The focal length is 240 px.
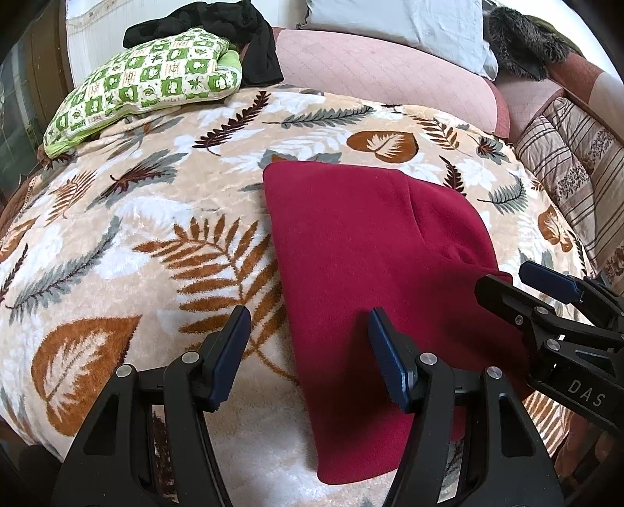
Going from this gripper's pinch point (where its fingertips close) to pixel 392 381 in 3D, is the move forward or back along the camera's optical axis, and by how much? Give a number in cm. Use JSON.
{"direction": "back", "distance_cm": 5.4}

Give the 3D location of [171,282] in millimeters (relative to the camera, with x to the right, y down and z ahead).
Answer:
(-124, 24, 190)

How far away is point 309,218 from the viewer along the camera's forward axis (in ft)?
0.58

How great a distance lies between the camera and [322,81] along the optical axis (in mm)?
444

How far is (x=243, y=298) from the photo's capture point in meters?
0.19

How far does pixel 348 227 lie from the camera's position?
17.3 cm

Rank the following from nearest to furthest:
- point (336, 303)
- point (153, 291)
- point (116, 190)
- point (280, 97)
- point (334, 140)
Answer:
point (336, 303) → point (153, 291) → point (116, 190) → point (334, 140) → point (280, 97)

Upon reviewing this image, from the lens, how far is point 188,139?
0.35 meters

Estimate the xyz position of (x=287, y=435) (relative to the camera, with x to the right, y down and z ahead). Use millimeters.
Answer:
(-14, 119, 125)

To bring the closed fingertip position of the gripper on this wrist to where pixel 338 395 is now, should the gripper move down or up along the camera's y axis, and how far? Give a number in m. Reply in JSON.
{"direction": "down", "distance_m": 0.041}

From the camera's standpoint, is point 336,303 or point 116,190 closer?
point 336,303

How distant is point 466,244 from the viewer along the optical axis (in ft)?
0.58

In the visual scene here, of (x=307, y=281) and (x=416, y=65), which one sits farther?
(x=416, y=65)

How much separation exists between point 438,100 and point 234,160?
0.52 metres

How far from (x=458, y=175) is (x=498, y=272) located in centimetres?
27.5

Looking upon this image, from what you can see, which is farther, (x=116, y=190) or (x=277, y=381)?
(x=116, y=190)

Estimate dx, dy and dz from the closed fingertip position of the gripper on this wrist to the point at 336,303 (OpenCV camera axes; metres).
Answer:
(0.017, -0.006, 0.010)

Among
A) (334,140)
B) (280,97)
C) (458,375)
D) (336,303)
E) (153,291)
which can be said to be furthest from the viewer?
(280,97)

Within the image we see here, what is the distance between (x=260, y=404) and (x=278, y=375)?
2.5 centimetres

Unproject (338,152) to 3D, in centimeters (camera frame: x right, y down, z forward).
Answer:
(4.6, -15.8, 34.5)

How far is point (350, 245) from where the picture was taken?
0.16 meters

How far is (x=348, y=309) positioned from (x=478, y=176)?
41.9 cm

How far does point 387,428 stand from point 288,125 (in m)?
0.45

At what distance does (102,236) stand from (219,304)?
184mm

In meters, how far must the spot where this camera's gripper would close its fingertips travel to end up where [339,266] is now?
0.04

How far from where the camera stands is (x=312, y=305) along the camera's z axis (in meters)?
0.14

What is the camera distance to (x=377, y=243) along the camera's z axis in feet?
0.55
